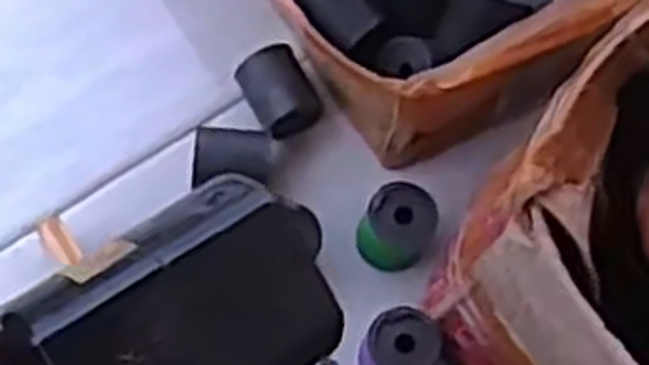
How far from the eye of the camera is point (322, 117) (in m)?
0.830

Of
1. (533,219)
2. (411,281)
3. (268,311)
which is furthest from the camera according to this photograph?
(411,281)

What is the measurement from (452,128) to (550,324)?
0.237 m

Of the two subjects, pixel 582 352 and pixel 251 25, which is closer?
pixel 582 352

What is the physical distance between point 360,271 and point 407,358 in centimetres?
8.0

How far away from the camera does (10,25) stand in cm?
82.9

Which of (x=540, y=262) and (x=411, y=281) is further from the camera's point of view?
(x=411, y=281)

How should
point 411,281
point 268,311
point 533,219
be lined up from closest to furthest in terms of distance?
point 268,311 → point 533,219 → point 411,281

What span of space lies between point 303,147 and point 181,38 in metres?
0.129

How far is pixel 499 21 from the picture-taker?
2.457ft

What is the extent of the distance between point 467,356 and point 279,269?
0.384m

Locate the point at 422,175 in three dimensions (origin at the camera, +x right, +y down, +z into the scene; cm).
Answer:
(6.5, -0.4, 81.1)

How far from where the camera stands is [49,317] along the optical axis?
0.339 metres

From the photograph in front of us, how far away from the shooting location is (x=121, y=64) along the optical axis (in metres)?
0.830

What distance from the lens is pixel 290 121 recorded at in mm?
785

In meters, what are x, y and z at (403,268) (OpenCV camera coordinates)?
(0.051, 0.055, 0.780)

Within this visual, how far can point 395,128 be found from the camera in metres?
0.764

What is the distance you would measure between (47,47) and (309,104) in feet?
0.615

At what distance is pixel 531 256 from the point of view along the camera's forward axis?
1.883 ft

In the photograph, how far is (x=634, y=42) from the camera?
61.2cm

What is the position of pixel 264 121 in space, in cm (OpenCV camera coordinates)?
(-4.0, -4.0, 79.4)

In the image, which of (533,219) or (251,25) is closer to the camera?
(533,219)

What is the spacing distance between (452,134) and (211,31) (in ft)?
0.628
